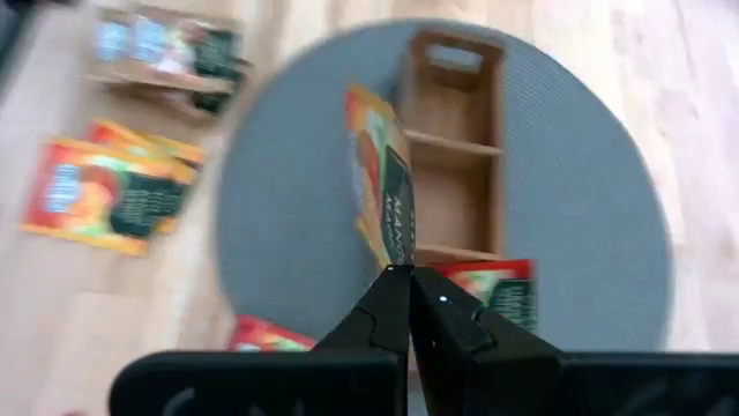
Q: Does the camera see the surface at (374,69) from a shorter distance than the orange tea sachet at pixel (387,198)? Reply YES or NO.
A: NO
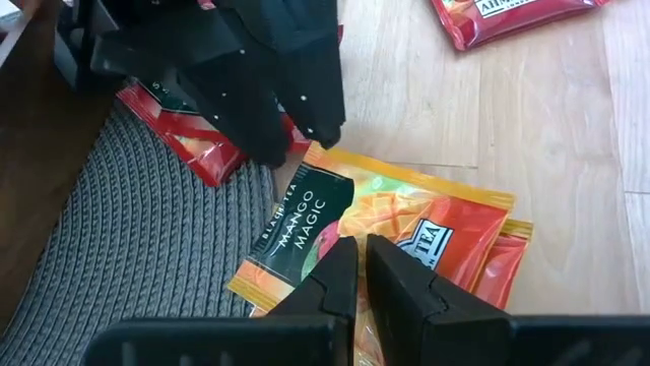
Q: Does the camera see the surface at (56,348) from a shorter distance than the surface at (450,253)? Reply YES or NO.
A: NO
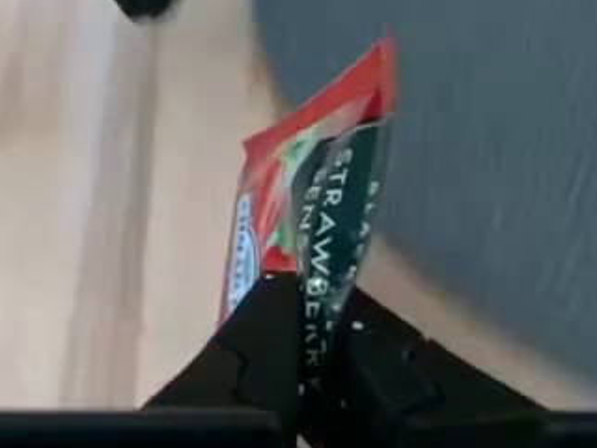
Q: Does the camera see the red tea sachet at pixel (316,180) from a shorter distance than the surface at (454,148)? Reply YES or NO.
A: YES
